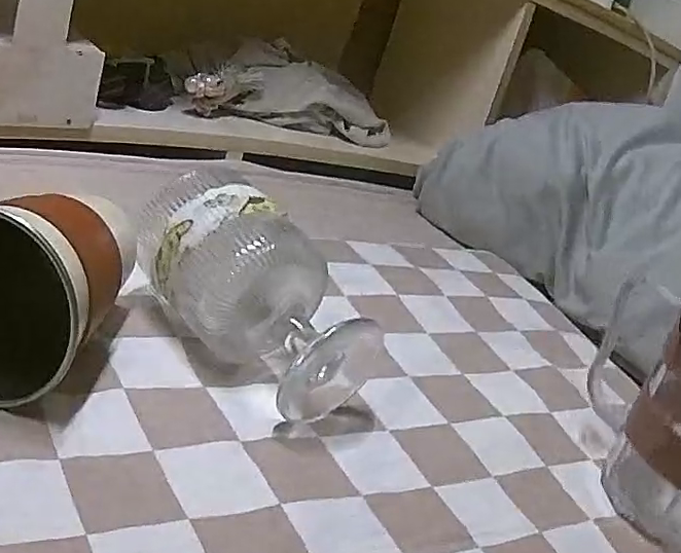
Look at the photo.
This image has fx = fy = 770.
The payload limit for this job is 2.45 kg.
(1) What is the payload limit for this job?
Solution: The payload limit is 2.45 kg.
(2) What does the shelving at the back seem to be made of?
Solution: It seems to be made of light-coloured wood.
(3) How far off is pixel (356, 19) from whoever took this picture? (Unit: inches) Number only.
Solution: 43.2
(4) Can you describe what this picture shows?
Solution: A clear stemmed glass lies on its side on a checkered cloth, between a banded cup tipped over on the left and a clear handled vessel on the right, with grey fabric and wooden shelving behind.
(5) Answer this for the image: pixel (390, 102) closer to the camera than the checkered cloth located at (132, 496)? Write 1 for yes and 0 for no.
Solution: 0
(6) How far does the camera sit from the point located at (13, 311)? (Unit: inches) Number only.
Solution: 12.0
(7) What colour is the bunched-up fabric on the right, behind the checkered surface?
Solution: It is grey.
